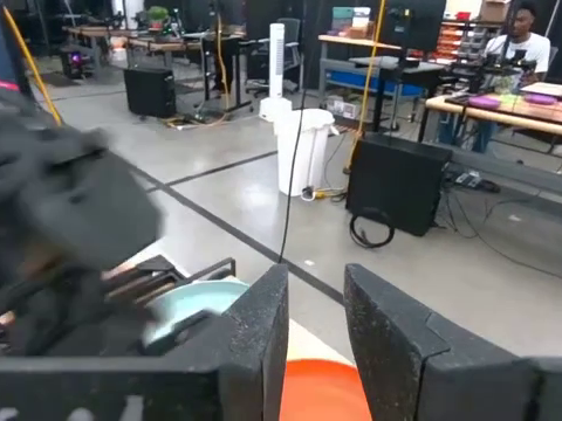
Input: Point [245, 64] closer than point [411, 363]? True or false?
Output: false
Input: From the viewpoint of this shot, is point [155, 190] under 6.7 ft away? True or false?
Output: false
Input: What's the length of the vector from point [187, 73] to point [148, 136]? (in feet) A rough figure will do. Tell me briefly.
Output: Around 6 ft.
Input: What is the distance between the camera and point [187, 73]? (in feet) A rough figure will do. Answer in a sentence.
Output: I'd estimate 18 ft.
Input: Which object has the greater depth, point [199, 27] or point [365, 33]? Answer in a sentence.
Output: The more distant is point [199, 27].
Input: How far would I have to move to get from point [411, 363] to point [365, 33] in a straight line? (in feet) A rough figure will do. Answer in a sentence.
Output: It's about 15 ft.
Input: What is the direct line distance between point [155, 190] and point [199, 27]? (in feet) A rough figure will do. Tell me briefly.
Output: Estimated: 9 ft.
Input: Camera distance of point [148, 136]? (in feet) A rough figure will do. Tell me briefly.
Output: Roughly 14 ft.
